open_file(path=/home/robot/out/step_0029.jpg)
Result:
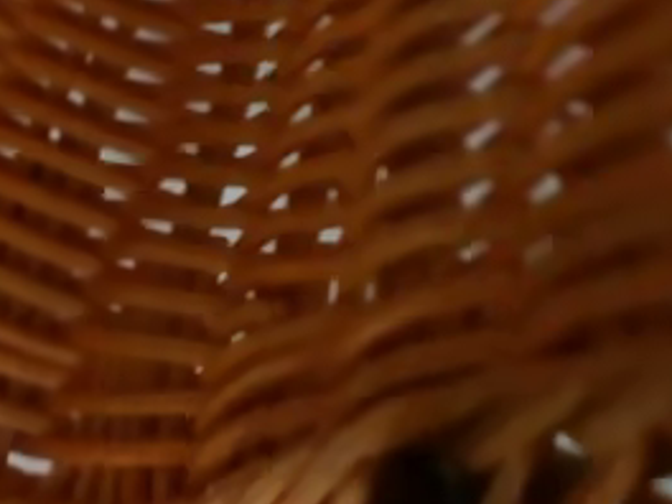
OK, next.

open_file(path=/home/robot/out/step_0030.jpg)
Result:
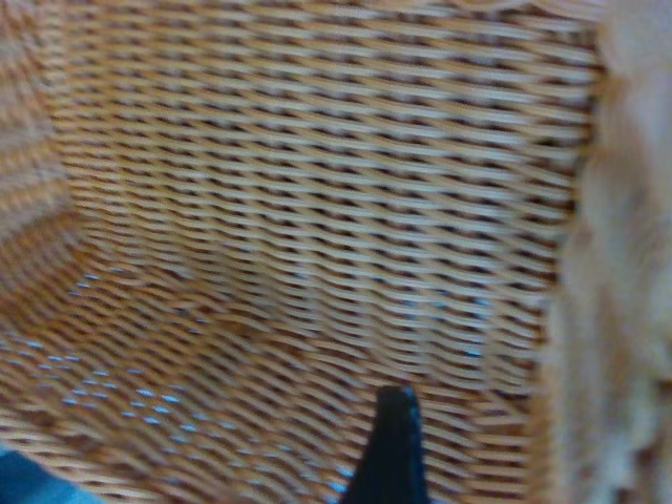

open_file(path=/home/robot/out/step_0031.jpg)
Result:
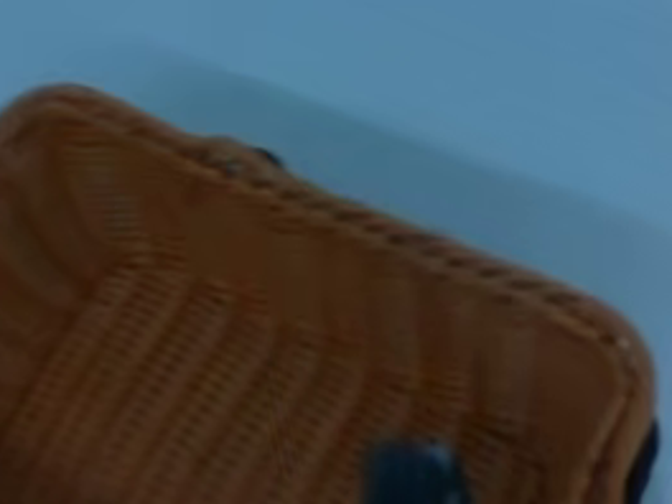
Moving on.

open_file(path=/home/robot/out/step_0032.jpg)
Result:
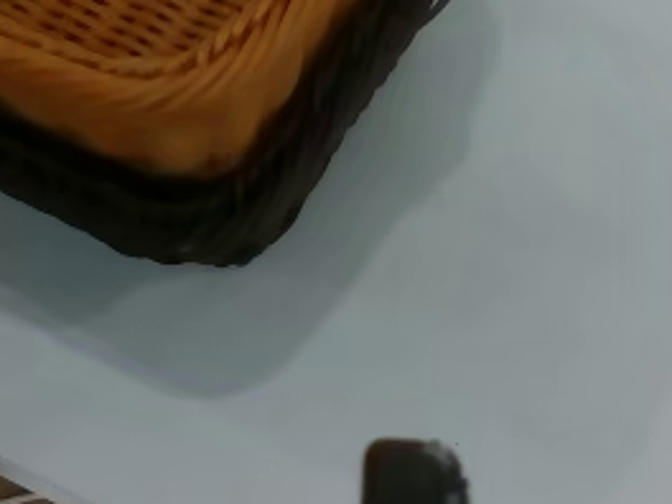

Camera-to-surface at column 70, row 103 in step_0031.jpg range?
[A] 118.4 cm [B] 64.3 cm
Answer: [B]
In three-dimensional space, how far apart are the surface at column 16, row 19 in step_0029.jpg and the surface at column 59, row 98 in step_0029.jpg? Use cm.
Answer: 1.2 cm
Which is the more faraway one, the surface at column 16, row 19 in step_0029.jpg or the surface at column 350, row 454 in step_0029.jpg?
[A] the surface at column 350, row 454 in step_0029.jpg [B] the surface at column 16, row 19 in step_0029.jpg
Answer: [B]
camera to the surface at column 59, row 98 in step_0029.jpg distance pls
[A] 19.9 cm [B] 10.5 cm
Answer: [A]
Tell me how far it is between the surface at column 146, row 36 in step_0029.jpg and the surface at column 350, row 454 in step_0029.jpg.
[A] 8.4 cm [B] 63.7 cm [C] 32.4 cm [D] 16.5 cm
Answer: [A]
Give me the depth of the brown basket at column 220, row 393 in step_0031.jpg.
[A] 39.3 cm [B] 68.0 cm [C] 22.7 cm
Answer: [B]
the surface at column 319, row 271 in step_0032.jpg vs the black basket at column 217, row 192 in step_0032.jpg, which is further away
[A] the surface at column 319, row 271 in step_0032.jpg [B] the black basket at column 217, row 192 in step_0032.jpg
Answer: [A]
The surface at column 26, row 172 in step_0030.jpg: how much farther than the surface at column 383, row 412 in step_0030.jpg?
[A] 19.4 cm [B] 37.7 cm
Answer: [A]
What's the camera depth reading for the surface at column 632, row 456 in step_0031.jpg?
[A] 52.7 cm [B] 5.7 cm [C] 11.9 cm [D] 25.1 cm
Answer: [A]
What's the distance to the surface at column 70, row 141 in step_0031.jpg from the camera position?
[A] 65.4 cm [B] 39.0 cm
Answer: [A]
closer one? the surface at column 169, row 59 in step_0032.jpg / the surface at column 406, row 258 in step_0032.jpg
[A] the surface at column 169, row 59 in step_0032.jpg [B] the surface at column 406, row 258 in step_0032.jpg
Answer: [A]
